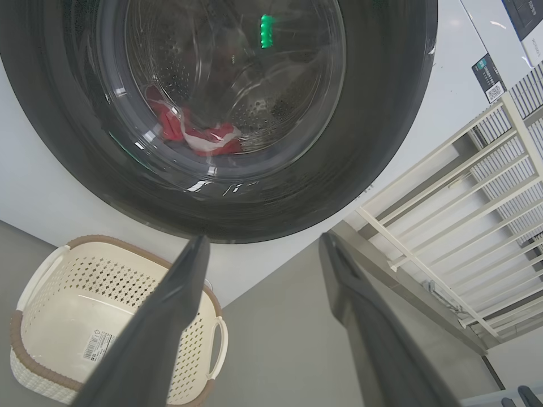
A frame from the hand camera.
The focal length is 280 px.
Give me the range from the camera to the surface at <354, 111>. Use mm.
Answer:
360 mm, roughly.
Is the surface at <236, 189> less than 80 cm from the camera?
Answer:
yep
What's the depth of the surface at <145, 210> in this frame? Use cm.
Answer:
It's about 41.5 cm away.
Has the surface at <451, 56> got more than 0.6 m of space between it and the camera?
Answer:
nope
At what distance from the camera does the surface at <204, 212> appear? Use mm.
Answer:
428 mm from the camera.
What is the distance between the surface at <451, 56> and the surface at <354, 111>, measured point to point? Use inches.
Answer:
roughly 5.5 in
